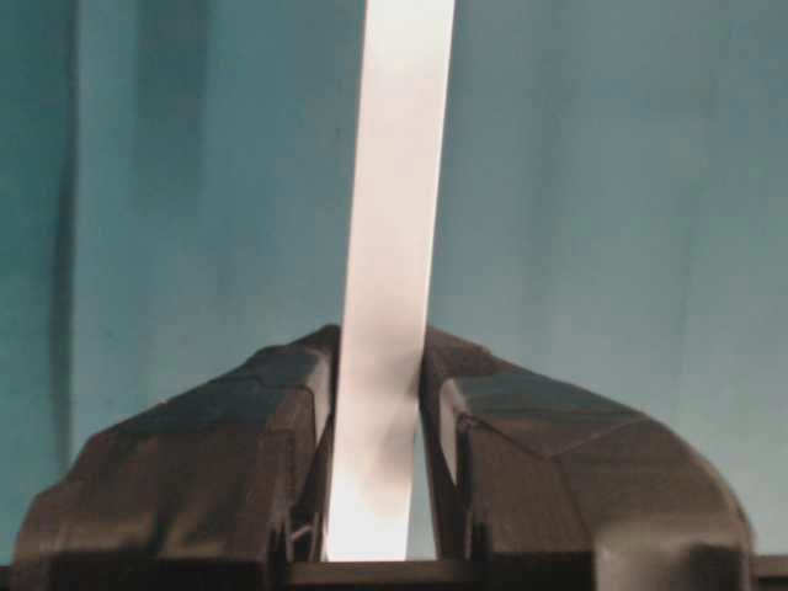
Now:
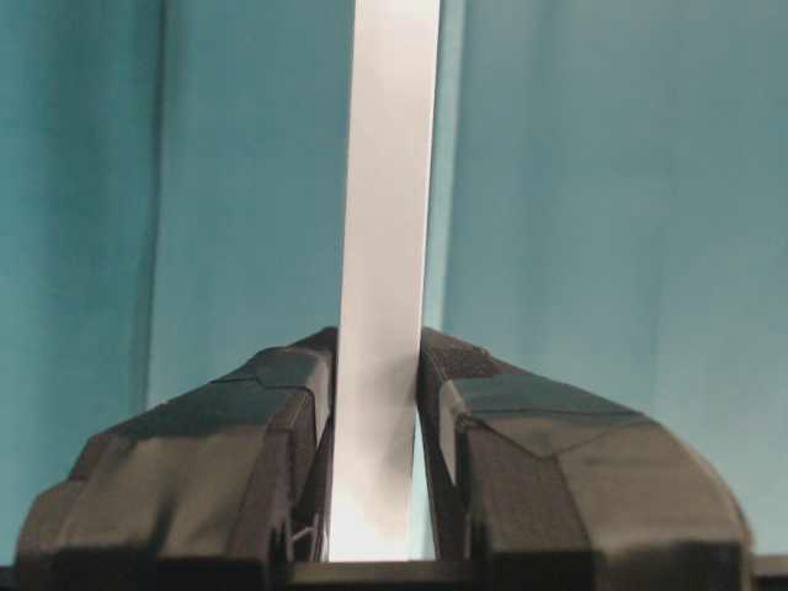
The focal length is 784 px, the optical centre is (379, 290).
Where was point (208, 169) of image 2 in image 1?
[138, 92]
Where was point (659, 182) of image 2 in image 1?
[694, 118]
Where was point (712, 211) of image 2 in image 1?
[757, 154]
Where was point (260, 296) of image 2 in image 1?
[204, 251]
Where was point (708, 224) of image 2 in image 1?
[752, 171]
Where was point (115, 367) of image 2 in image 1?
[26, 336]
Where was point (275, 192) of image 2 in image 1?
[221, 123]
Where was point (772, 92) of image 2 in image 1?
out of view
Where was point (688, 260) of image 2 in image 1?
[726, 214]
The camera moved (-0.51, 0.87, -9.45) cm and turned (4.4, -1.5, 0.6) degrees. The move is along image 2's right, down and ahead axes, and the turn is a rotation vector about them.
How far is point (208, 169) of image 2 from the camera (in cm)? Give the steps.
Same point in image 1: (138, 92)
Lens distortion: small
Without the rotation = (138, 92) rotated by (-4.4, 1.5, -0.6) degrees = (162, 159)
Disparity in x = 162 - 208 = -46 px
Pixels from centre = 162 - 379 = -217 px
Depth = (focal length × move right - pixels from centre × move ahead) / disparity = (784 × (-0.51) - (-217) × (-9.45)) / (-46) = (-399.84 - 2050.65) / (-46) = -2450.49 / (-46) = 53.3 cm
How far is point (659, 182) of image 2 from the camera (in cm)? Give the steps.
Same point in image 1: (694, 118)
Lens distortion: small
Without the rotation = (694, 118) rotated by (-4.4, 1.5, -0.6) degrees = (712, 175)
Disparity in x = 712 - 659 = 53 px
Pixels from centre = 712 - 379 = 333 px
Depth = (focal length × move right - pixels from centre × move ahead) / disparity = (784 × (-0.51) - 333 × (-9.45)) / 53 = (-399.84 - (-3146.85)) / 53 = 2747.01 / 53 = 51.8 cm
